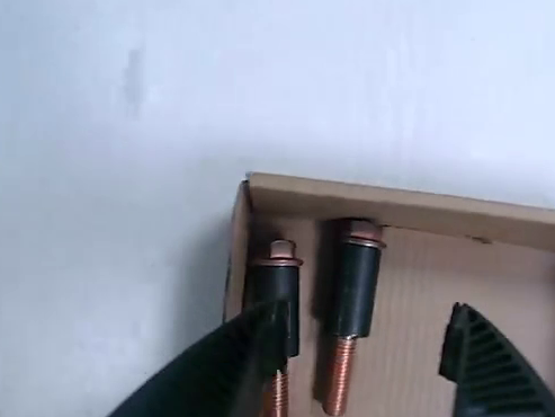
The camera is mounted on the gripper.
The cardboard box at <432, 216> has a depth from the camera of 6.7 inches.
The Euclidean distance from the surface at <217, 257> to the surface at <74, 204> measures 2.3 inches.
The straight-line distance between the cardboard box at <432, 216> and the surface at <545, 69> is 3.9 inches.
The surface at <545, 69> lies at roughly 8.5 inches from the camera.
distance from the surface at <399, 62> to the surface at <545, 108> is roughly 2.6 inches
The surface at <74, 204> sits 8.0 inches from the camera.
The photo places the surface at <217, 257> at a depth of 8.0 inches.
